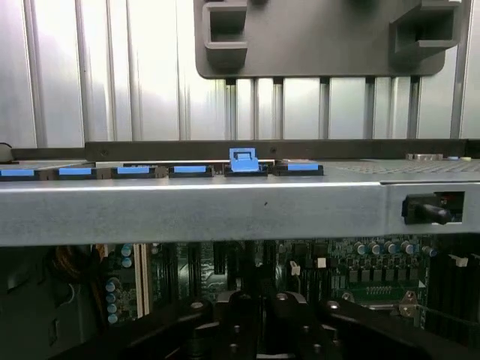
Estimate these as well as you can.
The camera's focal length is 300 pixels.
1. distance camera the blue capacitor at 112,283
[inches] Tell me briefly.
Somewhere near 9.2 in.
